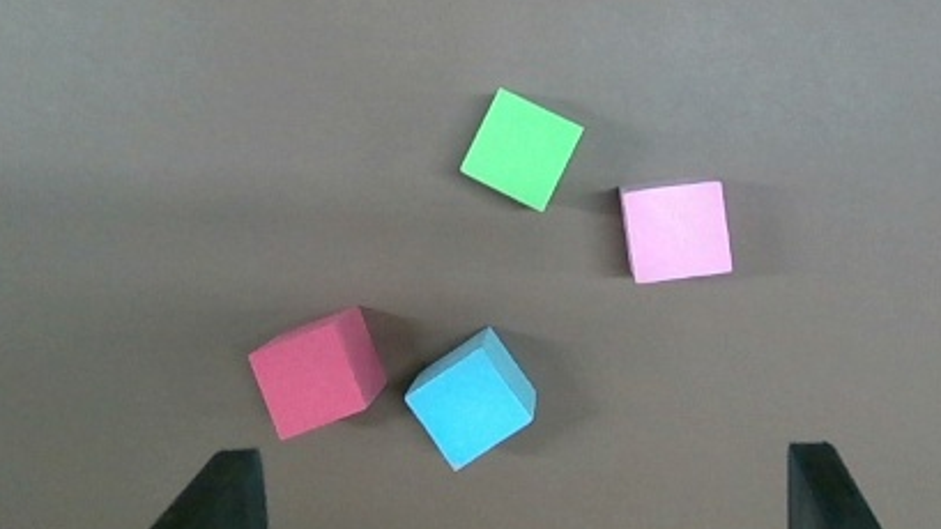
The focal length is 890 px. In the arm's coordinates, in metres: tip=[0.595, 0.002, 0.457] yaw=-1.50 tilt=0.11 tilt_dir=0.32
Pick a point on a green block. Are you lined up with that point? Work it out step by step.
Green block: at (523, 143)
Going straight down, the gripper lands at: (584, 215)
Offset right in the image ≈ -0.036 m
Offset up in the image ≈ 0.052 m
Image right, in the arm's axes = (cos(yaw), sin(yaw)) = (cos(-1.50), sin(-1.50)) = (0.071, -0.997)
Image up, in the arm's axes = (-sin(yaw), cos(yaw)) = (0.997, 0.071)
Move = offset right * image right + offset up * image up = -0.036 * (0.071, -0.997) + 0.052 * (0.997, 0.071) = (0.049, 0.040) m
Target = tip + move = (0.595, 0.002) + (0.049, 0.040) = (0.644, 0.042) m
Length of the move = sqrt(0.049^2 + 0.040^2) = 0.063 m
Lined up (within 0.02 m)? 0.063 >= 0.02, so no
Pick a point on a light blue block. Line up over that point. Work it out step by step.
Light blue block: at (472, 396)
Going straight down, the gripper lands at: (584, 215)
Offset right in the image ≈ -0.070 m
Offset up in the image ≈ -0.108 m
Image right, in the arm's axes = (cos(yaw), sin(yaw)) = (cos(-1.50), sin(-1.50)) = (0.071, -0.997)
Image up, in the arm's axes = (-sin(yaw), cos(yaw)) = (0.997, 0.071)
Move = offset right * image right + offset up * image up = -0.070 * (0.071, -0.997) + (-0.108) * (0.997, 0.071) = (-0.113, 0.062) m
Target = tip + move = (0.595, 0.002) + (-0.113, 0.062) = (0.482, 0.064) m
Length of the move = sqrt((-0.113)^2 + 0.062^2) = 0.129 m
Lined up before the move (within 0.02 m)? 0.129 >= 0.02, so no
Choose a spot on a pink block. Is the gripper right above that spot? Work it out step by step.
Pink block: at (318, 373)
Going straight down, the gripper lands at: (584, 215)
Offset right in the image ≈ -0.169 m
Offset up in the image ≈ -0.094 m
Image right, in the arm's axes = (cos(yaw), sin(yaw)) = (cos(-1.50), sin(-1.50)) = (0.071, -0.997)
Image up, in the arm's axes = (-sin(yaw), cos(yaw)) = (0.997, 0.071)
Move = offset right * image right + offset up * image up = -0.169 * (0.071, -0.997) + (-0.094) * (0.997, 0.071) = (-0.106, 0.162) m
Target = tip + move = (0.595, 0.002) + (-0.106, 0.162) = (0.489, 0.164) m
Length of the move = sqrt((-0.106)^2 + 0.162^2) = 0.194 m
Lined up (within 0.02 m)? 0.194 >= 0.02, so no
